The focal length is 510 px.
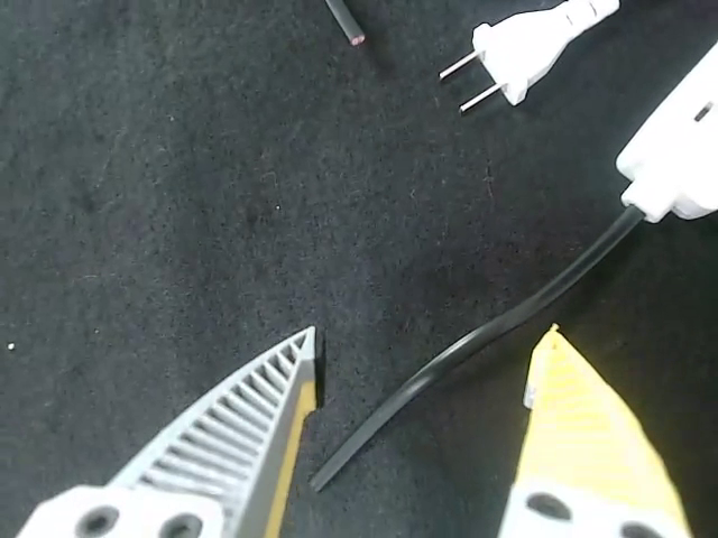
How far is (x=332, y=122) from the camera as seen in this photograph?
16.3cm

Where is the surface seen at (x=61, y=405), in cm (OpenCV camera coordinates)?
(-10.1, 4.6, 17.3)

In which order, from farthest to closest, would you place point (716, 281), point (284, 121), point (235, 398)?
point (284, 121)
point (716, 281)
point (235, 398)

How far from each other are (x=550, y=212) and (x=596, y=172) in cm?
1.7

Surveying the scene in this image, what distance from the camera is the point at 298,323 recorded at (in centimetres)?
15.9

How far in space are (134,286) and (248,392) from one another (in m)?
0.09

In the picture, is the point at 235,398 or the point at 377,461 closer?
the point at 235,398

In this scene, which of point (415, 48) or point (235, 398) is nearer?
point (235, 398)

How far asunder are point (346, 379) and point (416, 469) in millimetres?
33

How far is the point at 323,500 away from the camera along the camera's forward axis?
0.499 feet

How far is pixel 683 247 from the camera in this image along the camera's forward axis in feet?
0.46

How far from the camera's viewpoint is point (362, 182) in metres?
0.16

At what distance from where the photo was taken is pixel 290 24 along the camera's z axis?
0.17 meters

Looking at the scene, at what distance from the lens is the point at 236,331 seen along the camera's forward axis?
0.534 feet

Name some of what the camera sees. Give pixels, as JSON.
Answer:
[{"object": "black cord", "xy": [461, 346]}]

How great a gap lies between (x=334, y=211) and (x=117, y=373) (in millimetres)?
91

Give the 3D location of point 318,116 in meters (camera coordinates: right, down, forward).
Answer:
(-0.013, -0.050, 0.164)

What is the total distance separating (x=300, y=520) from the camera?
0.501 feet
